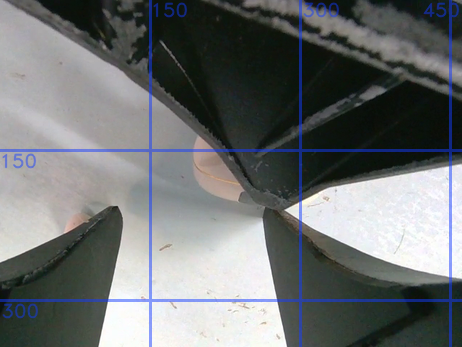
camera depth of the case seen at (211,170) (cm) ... 14.4
